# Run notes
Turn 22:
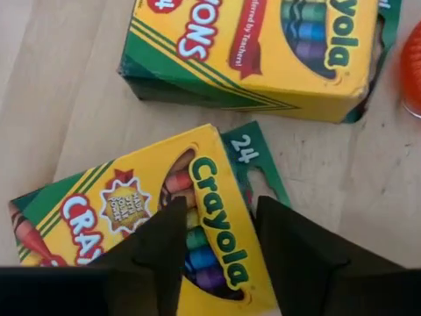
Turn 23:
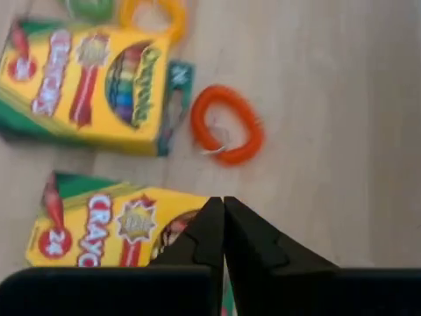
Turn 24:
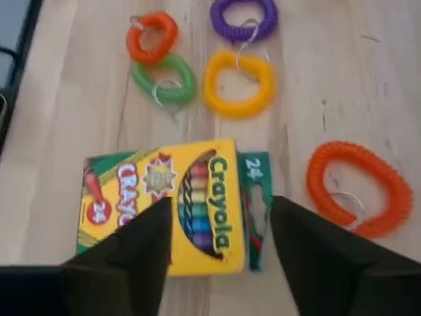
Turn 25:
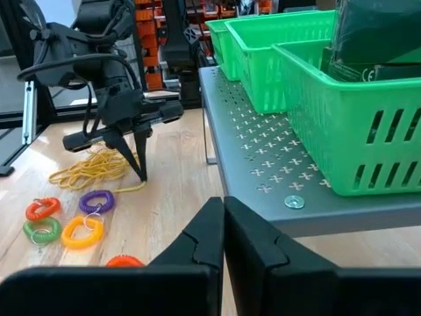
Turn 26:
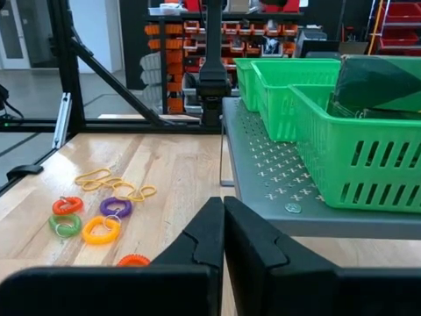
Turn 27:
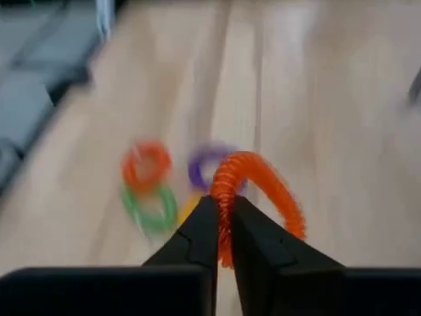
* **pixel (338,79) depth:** 29 cm
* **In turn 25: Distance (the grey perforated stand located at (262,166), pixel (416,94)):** 8 cm
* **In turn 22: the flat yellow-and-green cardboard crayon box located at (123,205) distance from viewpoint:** 11 cm
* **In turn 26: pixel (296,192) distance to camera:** 19 cm
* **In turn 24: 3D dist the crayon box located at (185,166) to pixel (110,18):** 17 cm
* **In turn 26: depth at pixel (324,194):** 17 cm
